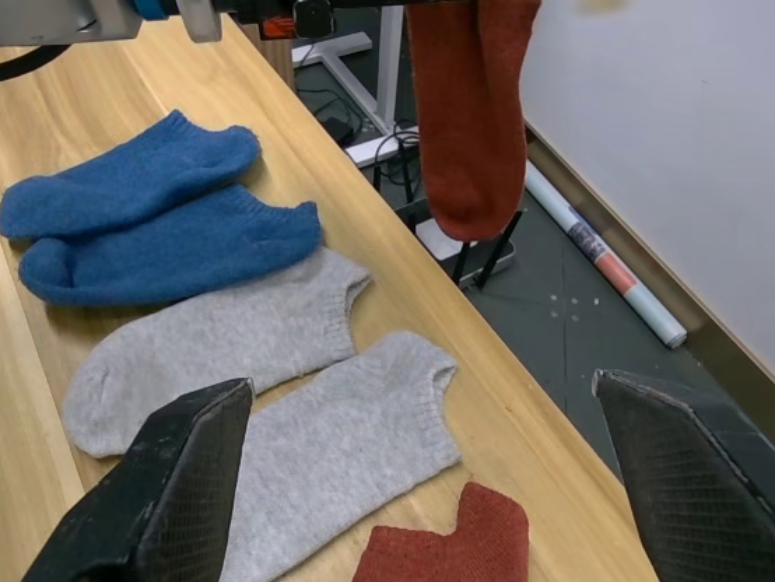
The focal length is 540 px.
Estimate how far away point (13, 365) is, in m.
0.314
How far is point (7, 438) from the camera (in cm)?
29.0
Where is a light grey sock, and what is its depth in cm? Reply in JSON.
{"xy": [272, 329], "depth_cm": 32.3}
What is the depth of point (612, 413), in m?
0.099
